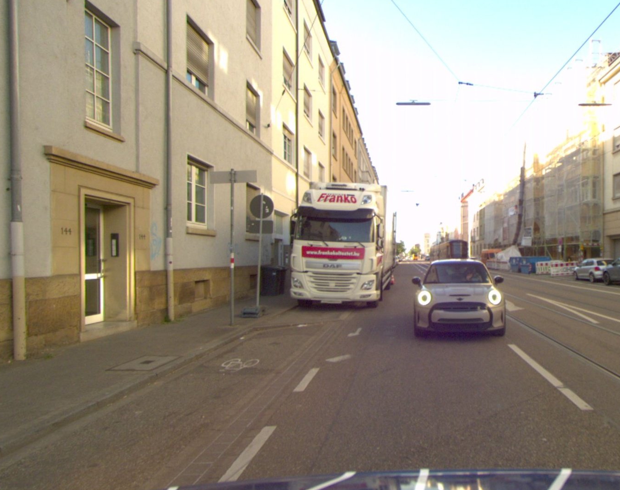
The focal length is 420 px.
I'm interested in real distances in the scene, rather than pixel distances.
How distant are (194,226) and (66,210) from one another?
4333 mm

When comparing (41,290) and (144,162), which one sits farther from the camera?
(144,162)

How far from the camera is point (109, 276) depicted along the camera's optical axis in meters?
9.09

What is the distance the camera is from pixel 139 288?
9387 mm

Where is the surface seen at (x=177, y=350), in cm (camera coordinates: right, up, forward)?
(-205, -178, 782)

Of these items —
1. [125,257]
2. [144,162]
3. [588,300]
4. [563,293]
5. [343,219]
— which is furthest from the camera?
[563,293]

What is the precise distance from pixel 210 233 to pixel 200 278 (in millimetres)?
1404

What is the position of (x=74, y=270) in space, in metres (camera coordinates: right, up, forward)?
(-3.50, -0.43, 7.90)

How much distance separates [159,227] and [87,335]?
8.39 ft

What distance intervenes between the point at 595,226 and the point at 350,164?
22113 millimetres

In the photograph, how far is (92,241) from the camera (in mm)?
9292

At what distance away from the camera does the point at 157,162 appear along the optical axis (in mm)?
10165

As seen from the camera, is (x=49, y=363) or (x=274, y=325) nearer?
(x=49, y=363)

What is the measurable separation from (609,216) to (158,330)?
29.2 metres

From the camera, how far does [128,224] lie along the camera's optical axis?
9151mm

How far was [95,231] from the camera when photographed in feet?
29.8

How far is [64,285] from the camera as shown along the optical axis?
767 cm

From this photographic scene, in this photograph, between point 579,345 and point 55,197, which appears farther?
point 55,197

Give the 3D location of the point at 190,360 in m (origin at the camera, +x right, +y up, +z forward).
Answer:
(-1.69, -1.79, 7.12)

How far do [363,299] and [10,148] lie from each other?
7516 millimetres

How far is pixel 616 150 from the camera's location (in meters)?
25.1

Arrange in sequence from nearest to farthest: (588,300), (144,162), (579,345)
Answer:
(579,345) → (144,162) → (588,300)

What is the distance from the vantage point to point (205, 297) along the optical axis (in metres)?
12.2
